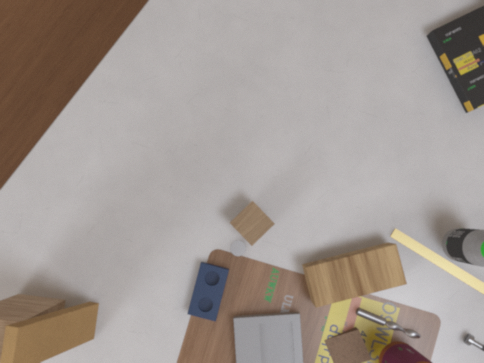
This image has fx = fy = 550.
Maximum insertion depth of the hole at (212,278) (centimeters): 1
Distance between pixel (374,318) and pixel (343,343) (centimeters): 5
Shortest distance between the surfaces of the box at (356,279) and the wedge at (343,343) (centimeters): 5
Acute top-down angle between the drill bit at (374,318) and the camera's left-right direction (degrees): 23
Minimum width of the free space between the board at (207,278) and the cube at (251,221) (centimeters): 4
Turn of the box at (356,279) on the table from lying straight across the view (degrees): 14
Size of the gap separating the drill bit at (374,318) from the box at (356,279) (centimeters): 2
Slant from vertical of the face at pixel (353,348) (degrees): 70
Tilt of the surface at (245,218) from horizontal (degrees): 0
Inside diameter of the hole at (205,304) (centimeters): 2
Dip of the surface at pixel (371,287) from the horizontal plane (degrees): 0
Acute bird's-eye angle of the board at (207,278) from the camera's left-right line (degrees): 75
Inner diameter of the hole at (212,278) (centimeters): 2
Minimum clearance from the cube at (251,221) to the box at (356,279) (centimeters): 7
